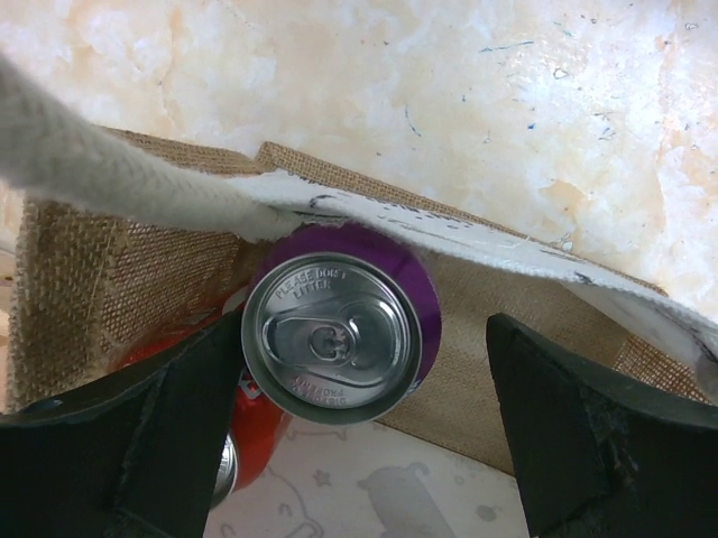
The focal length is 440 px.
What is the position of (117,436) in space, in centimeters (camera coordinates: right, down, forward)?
(-4.2, 2.8, 7.3)

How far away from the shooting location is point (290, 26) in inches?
8.53

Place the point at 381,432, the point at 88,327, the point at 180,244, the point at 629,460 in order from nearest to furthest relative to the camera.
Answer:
1. the point at 629,460
2. the point at 88,327
3. the point at 180,244
4. the point at 381,432

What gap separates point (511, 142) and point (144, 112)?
0.196m

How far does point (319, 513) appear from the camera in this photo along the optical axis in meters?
0.190

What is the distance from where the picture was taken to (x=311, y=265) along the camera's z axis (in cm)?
11.9

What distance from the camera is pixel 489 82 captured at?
0.686 ft

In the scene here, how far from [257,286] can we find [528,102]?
0.535ft

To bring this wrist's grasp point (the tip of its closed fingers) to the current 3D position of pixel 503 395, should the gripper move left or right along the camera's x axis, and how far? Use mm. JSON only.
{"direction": "right", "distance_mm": 41}

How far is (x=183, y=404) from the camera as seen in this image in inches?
3.92

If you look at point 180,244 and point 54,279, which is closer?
point 54,279

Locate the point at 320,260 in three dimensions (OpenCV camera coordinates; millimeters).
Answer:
(-12, -2, 119)

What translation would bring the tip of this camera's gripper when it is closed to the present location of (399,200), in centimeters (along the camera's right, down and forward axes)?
(1.7, -5.4, 7.2)

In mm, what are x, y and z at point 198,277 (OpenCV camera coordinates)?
(-68, 3, 177)

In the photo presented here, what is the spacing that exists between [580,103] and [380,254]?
5.80 inches

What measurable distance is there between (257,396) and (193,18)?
0.195m

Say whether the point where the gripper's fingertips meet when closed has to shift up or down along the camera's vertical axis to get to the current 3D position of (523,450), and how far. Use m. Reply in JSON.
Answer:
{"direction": "down", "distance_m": 0.029}

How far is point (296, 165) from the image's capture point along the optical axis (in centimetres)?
22.8

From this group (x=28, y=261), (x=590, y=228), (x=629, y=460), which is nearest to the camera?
(x=629, y=460)

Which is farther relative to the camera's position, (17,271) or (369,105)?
(369,105)

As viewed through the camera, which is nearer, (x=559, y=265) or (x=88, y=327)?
(x=559, y=265)

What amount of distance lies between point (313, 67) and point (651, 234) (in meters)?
0.187

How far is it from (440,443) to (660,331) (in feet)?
0.532

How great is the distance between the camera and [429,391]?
249mm

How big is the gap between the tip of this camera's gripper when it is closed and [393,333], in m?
0.030

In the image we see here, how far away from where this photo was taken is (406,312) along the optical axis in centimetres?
12.1

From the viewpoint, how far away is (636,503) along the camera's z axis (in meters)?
0.069
